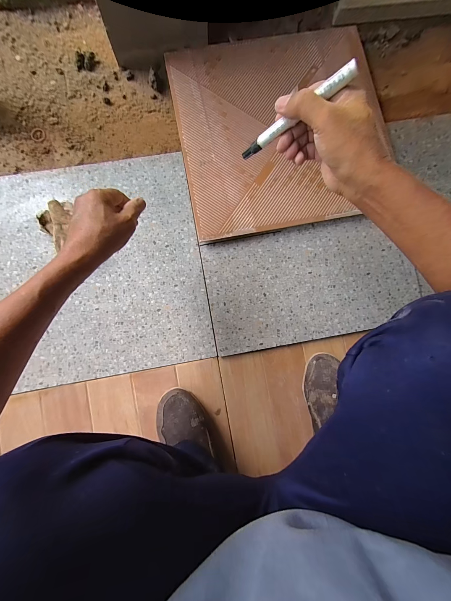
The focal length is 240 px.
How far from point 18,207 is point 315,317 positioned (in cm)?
72.9

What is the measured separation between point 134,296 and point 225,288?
211 millimetres

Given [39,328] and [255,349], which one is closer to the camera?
[39,328]

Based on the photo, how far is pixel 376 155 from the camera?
0.25 meters

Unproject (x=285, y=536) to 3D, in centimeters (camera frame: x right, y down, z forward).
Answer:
(5.4, 21.3, 21.9)

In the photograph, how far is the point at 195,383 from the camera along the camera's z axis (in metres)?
0.55

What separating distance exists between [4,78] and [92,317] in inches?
25.32

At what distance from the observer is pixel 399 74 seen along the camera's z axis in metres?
0.63

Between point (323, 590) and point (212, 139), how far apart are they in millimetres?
711

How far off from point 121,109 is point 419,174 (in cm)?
75.6

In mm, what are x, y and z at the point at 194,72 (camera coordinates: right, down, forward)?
(-76, -555, 589)

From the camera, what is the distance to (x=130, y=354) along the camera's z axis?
21.59 inches

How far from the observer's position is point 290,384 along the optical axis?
0.56 meters

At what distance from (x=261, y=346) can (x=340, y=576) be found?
0.39 m

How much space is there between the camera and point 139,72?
0.61 meters

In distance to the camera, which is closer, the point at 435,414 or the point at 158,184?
the point at 435,414

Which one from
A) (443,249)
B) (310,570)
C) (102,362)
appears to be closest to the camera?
(310,570)

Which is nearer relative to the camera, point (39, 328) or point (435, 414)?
point (435, 414)

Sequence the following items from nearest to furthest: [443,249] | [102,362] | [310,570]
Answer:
1. [310,570]
2. [443,249]
3. [102,362]

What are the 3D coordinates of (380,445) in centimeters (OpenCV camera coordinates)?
(14.4, 13.5, 22.5)

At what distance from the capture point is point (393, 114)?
2.111 feet

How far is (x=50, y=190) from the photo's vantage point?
56.4cm

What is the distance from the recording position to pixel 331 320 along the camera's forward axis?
0.56 metres
